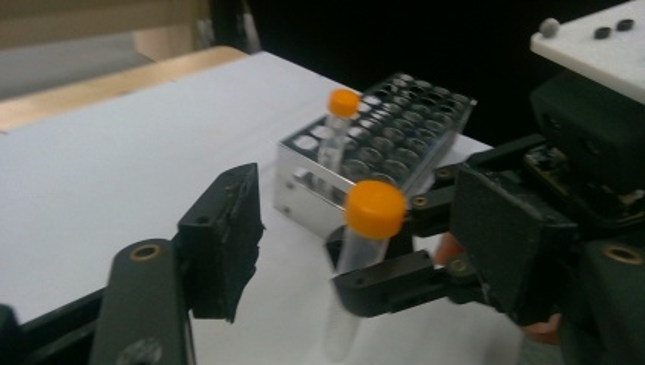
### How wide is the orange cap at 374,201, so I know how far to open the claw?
0.9 inches.

